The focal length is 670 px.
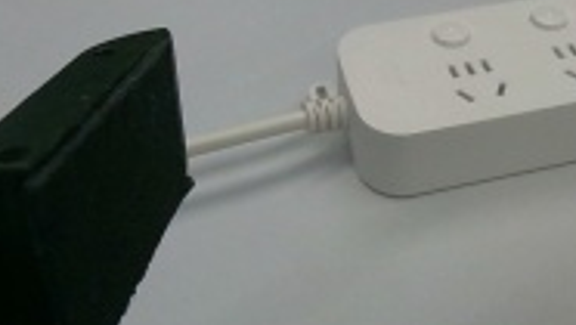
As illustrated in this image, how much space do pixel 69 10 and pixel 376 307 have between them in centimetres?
24.5

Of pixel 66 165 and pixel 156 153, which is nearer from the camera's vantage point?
pixel 66 165

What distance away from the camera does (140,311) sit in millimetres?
227

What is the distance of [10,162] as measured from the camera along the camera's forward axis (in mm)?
78

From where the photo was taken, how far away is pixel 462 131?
0.750 ft

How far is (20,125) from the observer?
0.083 meters

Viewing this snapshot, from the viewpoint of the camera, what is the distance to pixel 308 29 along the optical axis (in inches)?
13.04

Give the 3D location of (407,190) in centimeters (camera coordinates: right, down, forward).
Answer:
(4.4, 1.0, 24.4)

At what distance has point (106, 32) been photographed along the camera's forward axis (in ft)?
1.147

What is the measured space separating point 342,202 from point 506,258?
0.205 ft

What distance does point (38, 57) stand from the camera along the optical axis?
34.1cm

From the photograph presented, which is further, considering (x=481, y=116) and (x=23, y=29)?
(x=23, y=29)

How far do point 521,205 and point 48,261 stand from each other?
0.630 feet

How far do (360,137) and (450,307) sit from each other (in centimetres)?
6.8

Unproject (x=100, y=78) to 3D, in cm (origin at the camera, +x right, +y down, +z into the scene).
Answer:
(-2.4, -1.1, 9.2)

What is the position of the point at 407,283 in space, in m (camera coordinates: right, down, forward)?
(0.039, 0.039, 0.220)

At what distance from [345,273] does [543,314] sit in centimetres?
6.5

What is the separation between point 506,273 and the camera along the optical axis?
0.711ft

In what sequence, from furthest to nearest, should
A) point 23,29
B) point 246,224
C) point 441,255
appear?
point 23,29
point 246,224
point 441,255

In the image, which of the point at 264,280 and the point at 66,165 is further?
the point at 264,280

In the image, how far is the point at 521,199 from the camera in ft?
0.779

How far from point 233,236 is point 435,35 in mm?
110

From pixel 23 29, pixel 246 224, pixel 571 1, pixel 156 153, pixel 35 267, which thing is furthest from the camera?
pixel 23 29
